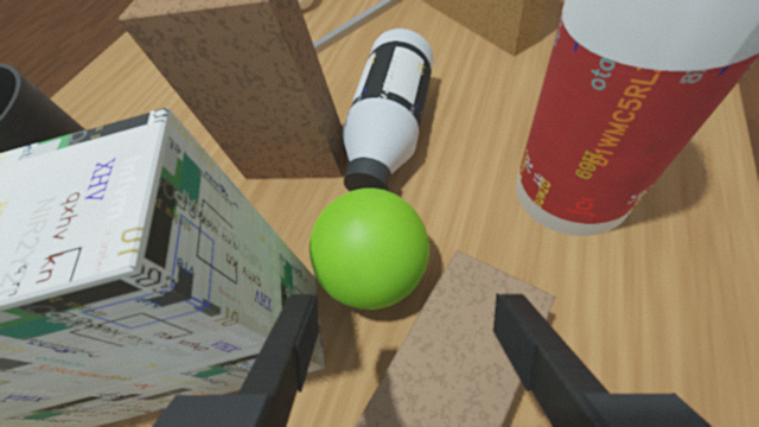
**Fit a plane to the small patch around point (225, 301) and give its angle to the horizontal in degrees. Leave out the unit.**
90

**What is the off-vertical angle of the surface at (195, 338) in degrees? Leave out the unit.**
0

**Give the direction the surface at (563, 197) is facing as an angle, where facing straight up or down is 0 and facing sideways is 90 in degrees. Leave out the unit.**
90

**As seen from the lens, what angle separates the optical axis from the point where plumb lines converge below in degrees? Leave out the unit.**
33

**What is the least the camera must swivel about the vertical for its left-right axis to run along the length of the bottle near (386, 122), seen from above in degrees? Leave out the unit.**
77

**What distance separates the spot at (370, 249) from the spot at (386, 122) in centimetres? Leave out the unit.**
10

